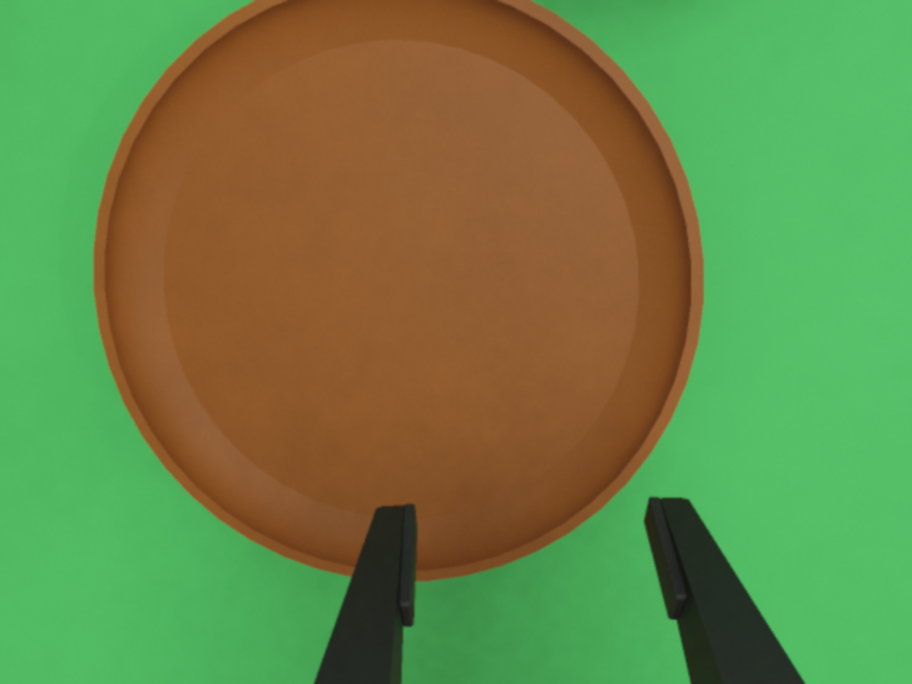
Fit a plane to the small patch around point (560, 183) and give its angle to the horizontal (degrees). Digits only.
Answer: 0
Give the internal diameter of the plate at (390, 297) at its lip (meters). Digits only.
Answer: 0.16
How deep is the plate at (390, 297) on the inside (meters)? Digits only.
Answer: 0.01
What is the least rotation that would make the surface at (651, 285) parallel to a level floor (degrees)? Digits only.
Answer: 25
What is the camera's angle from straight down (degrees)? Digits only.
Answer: 11
